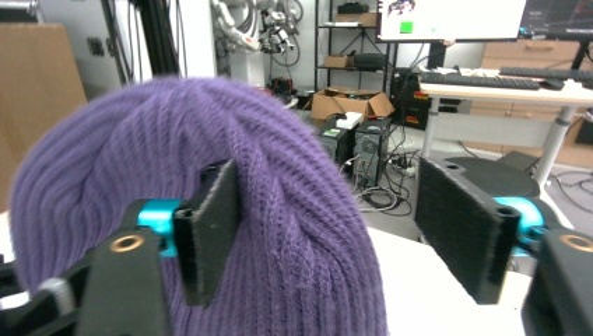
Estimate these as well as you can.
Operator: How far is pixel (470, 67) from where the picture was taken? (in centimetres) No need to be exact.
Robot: 230 cm
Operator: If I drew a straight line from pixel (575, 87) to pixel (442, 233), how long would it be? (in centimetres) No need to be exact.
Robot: 159 cm
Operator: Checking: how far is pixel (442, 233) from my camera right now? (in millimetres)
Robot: 90 mm
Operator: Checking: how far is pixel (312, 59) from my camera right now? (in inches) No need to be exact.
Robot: 130 in
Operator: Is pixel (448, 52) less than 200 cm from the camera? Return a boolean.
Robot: false
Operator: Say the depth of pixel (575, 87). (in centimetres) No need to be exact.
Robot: 121 cm
